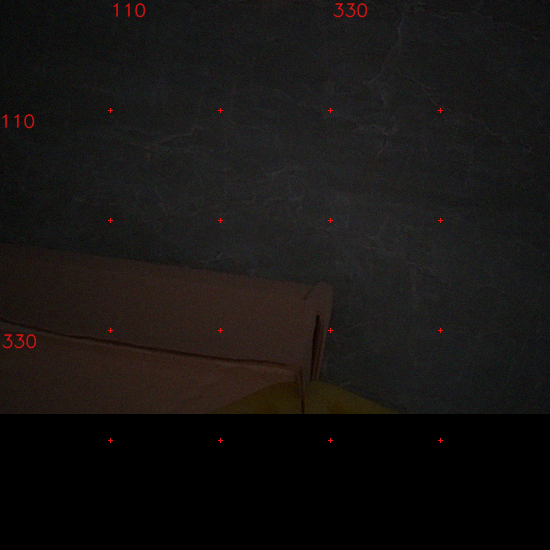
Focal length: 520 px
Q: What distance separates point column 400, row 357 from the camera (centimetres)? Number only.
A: 21.3
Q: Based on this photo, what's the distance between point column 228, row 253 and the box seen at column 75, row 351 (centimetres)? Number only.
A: 12.1
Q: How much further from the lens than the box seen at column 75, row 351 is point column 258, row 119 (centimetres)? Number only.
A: 12.8
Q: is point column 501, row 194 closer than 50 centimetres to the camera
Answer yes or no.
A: yes
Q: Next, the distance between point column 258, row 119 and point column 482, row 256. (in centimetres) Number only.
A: 11.5
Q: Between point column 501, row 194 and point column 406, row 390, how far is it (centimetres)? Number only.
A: 9.3
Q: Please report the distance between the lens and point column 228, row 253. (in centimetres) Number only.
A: 22.9
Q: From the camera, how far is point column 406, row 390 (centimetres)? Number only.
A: 21.1
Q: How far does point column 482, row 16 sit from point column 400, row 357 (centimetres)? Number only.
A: 15.8
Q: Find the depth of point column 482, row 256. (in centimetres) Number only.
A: 21.7
